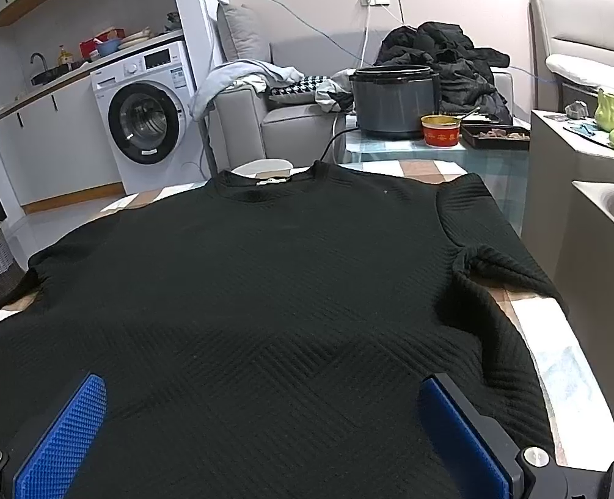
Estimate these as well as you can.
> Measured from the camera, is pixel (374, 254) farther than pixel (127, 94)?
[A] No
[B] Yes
A
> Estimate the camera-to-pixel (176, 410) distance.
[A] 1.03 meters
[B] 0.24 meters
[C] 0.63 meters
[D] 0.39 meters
B
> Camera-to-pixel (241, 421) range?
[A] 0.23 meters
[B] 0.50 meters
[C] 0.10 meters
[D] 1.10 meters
A
